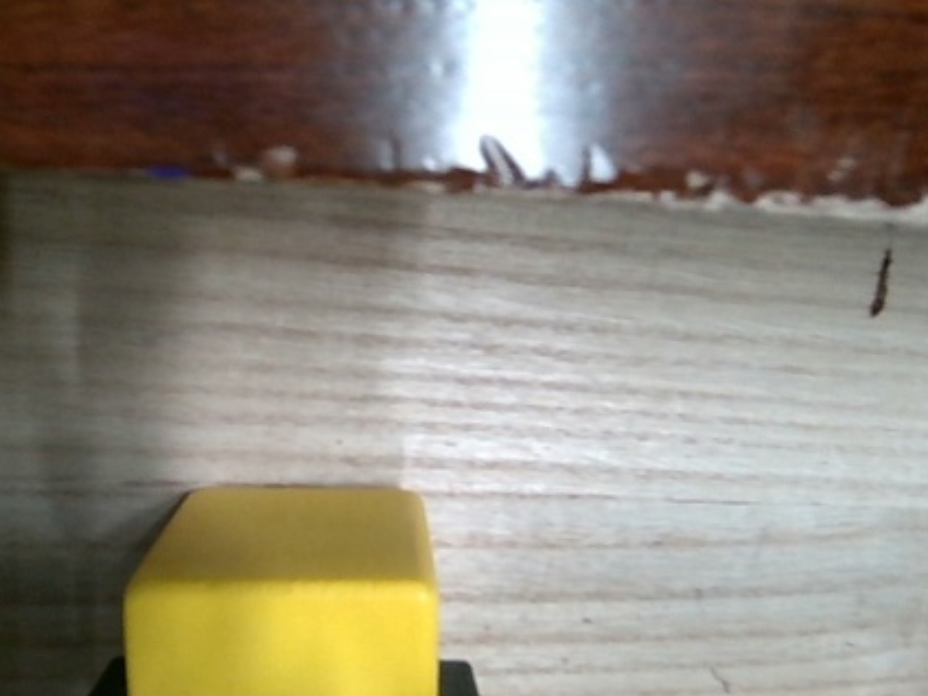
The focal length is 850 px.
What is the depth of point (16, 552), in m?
0.173
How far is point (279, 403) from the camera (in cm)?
17.5
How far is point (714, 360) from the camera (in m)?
0.189
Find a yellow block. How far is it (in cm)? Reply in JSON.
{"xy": [281, 662], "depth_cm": 13.0}
